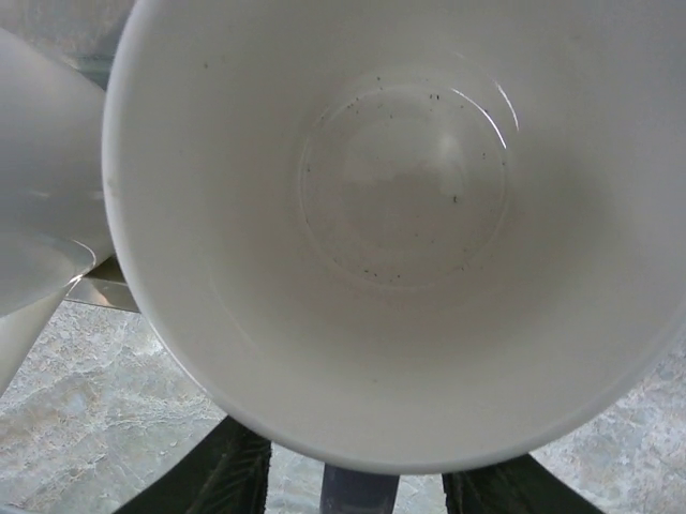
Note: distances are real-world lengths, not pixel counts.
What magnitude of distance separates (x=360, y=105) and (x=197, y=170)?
0.215 feet

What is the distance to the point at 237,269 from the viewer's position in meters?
0.084

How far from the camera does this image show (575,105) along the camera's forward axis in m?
0.088

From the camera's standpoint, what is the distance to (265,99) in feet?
0.310

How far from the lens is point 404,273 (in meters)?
0.133

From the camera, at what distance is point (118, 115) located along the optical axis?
0.060 m

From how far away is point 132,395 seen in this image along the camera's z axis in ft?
0.553

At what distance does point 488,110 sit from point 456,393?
0.273ft

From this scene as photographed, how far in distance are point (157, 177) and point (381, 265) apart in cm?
8.0

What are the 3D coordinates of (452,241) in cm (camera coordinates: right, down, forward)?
(3.3, -0.5, 12.9)

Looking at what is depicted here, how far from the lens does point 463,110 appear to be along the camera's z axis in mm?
122

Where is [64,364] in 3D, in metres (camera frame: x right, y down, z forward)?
(-0.117, 0.044, 0.172)

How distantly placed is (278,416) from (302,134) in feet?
0.273

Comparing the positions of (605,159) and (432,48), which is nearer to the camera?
(605,159)

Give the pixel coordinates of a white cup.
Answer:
(407,214)

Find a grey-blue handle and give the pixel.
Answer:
(359, 495)

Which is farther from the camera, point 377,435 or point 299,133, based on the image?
point 299,133

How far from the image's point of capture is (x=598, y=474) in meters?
0.143
